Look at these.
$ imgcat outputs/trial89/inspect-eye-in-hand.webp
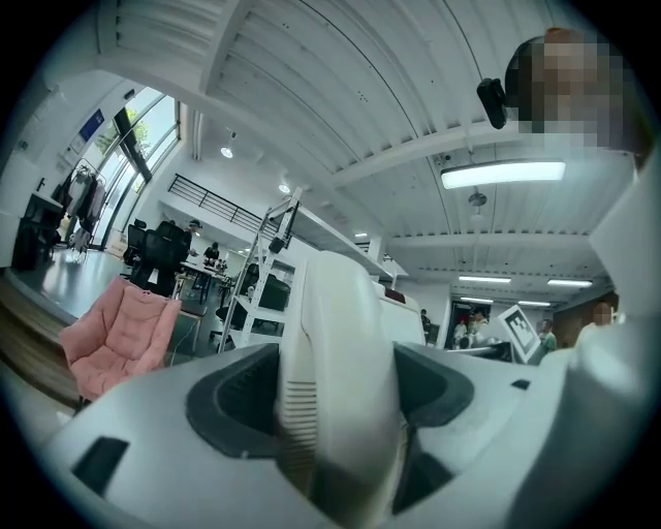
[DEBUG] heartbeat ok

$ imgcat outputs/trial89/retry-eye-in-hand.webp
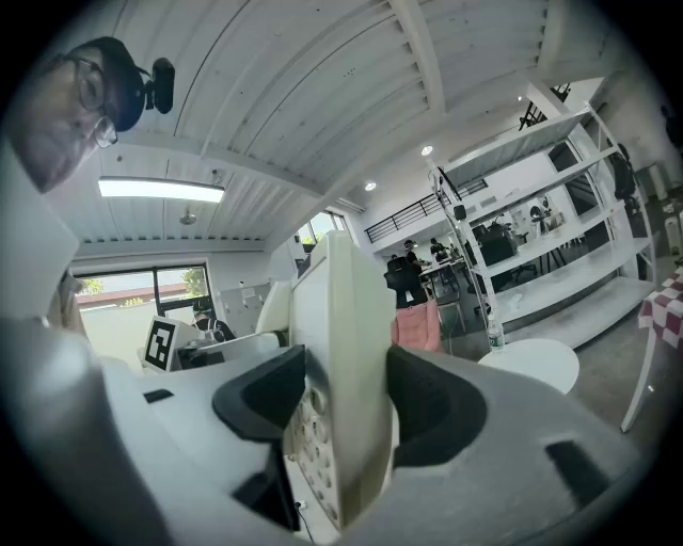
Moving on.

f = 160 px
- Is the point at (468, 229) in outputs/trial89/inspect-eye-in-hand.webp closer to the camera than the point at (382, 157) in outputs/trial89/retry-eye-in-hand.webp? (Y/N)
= N
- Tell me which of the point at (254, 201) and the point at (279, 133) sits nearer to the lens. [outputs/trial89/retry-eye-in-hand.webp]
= point at (279, 133)
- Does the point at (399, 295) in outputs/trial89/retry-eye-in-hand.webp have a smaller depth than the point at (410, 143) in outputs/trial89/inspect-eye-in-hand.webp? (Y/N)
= N
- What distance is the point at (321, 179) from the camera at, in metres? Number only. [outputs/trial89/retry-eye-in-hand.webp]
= 2.20
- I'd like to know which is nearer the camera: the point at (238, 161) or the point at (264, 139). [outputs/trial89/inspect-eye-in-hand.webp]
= point at (264, 139)
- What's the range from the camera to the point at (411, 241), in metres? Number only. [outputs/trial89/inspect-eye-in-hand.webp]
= 2.94
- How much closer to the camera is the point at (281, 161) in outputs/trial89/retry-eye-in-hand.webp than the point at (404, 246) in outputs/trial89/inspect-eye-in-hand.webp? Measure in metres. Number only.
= 1.45
